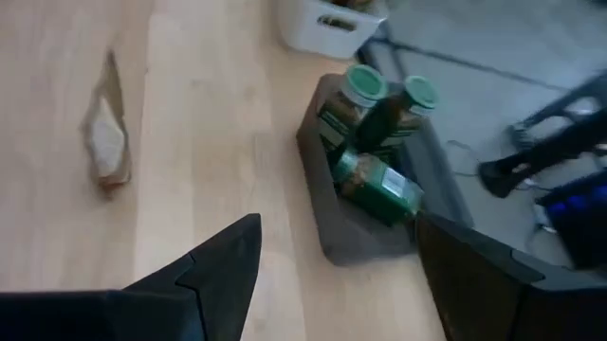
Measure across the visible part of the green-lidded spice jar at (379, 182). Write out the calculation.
True span ≈ 5.5 cm
Edges: (362, 209), (390, 168)
Span in the image = √((390 - 362)² + (209 - 168)²) = 50 px
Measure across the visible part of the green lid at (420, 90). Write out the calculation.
True span ≈ 4.2 cm
Edges: (407, 76), (435, 105)
Span in the image = √((435 - 407)² + (105 - 76)²) = 40 px
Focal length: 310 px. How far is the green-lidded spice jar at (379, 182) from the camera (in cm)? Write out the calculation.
Depth = focal length × true span / span in the image = 310 × 5.5 / 50 = 34.1 cm
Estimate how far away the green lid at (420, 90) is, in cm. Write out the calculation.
Depth = focal length × true span / span in the image = 310 × 4.2 / 40 = 32.5 cm
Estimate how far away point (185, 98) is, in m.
0.335
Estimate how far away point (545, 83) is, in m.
3.058
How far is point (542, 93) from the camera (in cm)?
291.4
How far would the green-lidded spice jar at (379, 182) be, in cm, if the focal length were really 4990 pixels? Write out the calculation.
Depth = focal length × true span / span in the image = 4990 × 5.5 / 50 = 548.9 cm
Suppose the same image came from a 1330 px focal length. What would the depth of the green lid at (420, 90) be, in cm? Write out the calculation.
Depth = focal length × true span / span in the image = 1330 × 4.2 / 40 = 139.7 cm
